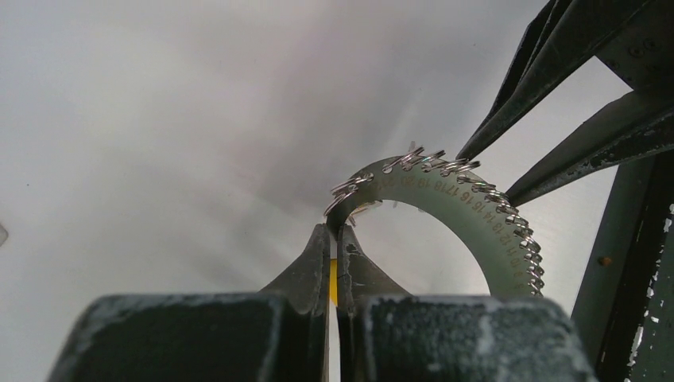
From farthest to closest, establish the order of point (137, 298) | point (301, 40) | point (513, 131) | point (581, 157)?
point (301, 40) → point (513, 131) → point (581, 157) → point (137, 298)

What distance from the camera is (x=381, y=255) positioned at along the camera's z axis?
24.6cm

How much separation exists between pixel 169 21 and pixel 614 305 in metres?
0.43

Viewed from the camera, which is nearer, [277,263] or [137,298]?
[137,298]

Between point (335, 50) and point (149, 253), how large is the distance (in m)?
0.22

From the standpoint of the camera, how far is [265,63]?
0.30 metres

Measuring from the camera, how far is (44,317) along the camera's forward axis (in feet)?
0.80

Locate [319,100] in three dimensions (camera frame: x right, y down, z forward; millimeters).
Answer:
(-17, -77, 284)

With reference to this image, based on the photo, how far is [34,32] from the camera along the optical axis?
31.4 cm

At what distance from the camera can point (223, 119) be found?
11.11 inches

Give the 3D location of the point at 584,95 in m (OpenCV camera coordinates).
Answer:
(0.200, -0.080, 0.277)

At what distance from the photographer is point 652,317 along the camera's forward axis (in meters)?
0.23

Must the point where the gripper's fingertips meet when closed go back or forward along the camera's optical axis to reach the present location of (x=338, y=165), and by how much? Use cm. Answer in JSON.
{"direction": "forward", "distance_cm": 11.8}

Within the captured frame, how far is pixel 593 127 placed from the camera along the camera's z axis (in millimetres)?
137

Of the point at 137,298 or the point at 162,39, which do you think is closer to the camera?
the point at 137,298

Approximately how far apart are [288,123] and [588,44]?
20.8 cm

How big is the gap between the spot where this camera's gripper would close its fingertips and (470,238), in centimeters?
6.0

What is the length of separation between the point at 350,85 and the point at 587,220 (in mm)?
209

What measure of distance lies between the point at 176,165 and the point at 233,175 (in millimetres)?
48

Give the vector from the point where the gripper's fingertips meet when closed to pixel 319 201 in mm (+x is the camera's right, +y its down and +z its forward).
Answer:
(-14, -11, 110)

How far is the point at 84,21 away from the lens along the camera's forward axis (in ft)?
1.04

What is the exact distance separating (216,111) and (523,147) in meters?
0.25

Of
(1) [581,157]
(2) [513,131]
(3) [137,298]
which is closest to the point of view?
(3) [137,298]

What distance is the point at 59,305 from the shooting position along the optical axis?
0.801 feet

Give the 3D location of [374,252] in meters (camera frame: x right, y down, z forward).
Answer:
(0.025, 0.042, 0.247)

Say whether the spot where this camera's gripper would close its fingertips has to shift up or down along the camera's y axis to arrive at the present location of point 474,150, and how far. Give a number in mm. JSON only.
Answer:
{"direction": "up", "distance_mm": 37}
